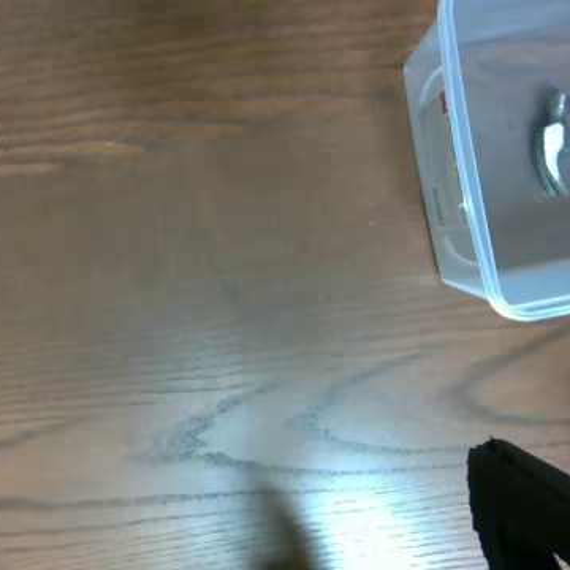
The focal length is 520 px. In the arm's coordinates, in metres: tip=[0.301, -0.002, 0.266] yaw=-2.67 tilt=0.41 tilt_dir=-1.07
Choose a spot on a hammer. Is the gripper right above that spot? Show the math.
Hammer: at (556, 141)
Going straight down, the gripper lands at: (224, 316)
Offset right in the picture ~ 0.227 m
Offset up in the picture ~ 0.124 m
Picture right, in the arm's axes = (cos(yaw), sin(yaw)) = (cos(-2.67), sin(-2.67)) = (-0.891, -0.454)
Picture up, in the arm's axes = (-sin(yaw), cos(yaw)) = (0.454, -0.891)
Move = offset right * picture right + offset up * picture up = 0.227 * (-0.891, -0.454) + 0.124 * (0.454, -0.891) = (-0.146, -0.214) m
New position = tip + move = (0.301, -0.002) + (-0.146, -0.214) = (0.155, -0.216) m
Distance to move = sqrt((-0.146)**2 + (-0.214)**2) = 0.259 m
Lined up (within 0.02 m)? 0.259 >= 0.02, so no
